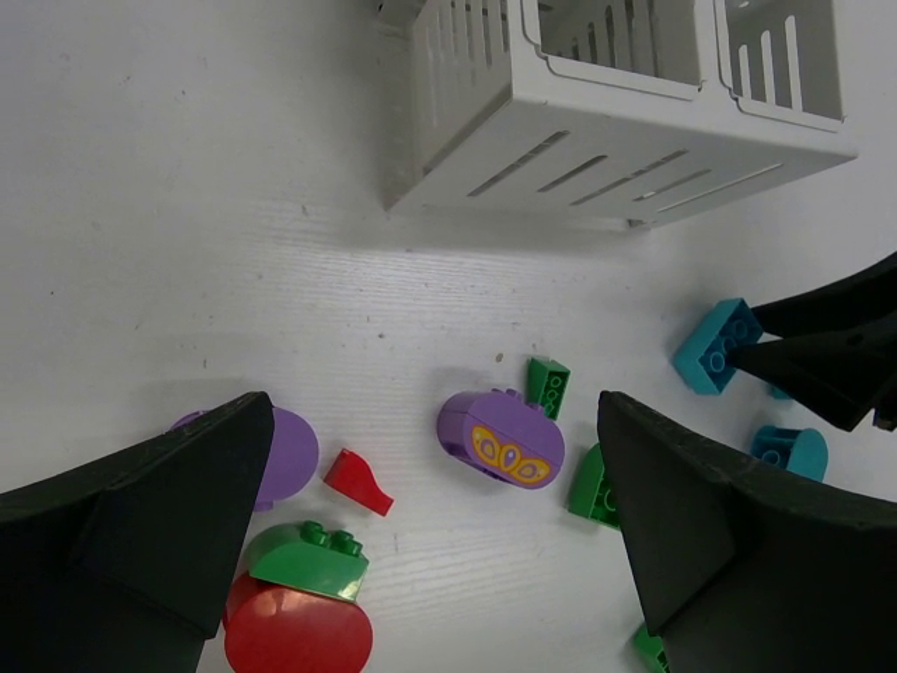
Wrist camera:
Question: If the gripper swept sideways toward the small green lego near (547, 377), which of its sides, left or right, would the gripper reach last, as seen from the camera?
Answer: right

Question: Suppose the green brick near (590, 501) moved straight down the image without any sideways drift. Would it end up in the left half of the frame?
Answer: no

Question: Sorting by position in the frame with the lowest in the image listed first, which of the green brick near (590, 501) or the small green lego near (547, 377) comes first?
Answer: the green brick

